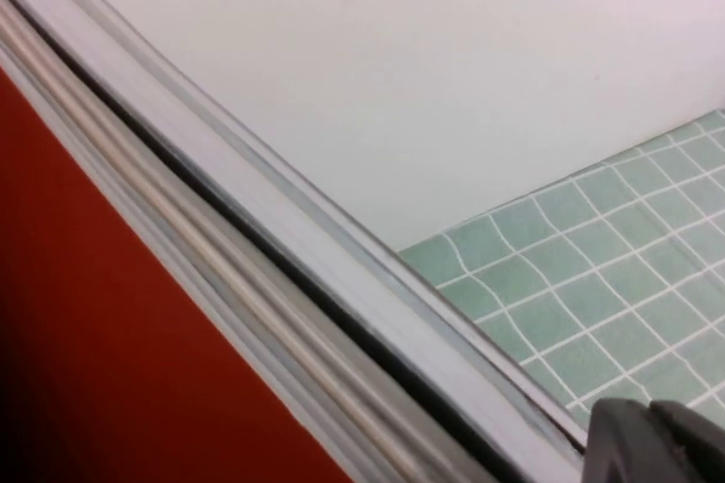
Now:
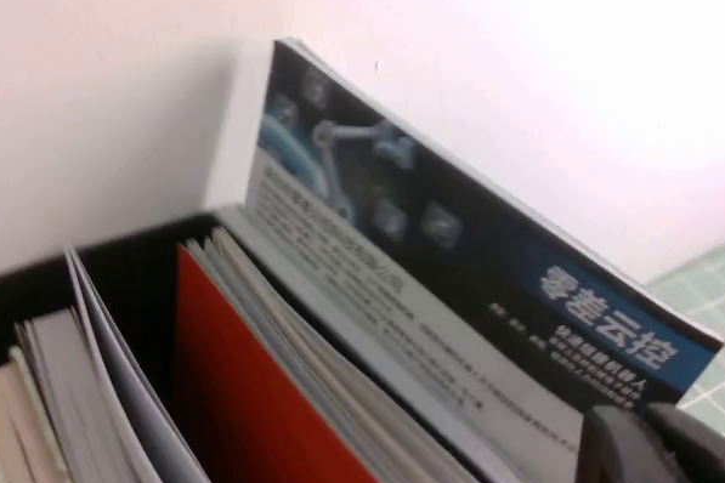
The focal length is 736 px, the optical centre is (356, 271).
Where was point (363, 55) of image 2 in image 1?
out of view
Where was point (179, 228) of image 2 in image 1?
out of view
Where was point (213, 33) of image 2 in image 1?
out of view
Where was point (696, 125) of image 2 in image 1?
out of view
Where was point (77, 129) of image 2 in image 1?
out of view
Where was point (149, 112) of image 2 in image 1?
out of view
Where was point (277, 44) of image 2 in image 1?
out of view
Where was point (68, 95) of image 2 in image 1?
out of view
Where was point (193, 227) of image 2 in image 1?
out of view
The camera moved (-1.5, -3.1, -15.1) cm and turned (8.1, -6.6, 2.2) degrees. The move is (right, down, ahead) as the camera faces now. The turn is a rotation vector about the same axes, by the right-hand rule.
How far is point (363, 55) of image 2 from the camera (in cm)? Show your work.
In image 1: out of view, so can't triangulate
Depth by eye ≈ 41.8 cm
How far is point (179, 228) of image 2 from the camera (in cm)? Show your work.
In image 1: out of view, so can't triangulate
Depth by eye ≈ 41.8 cm
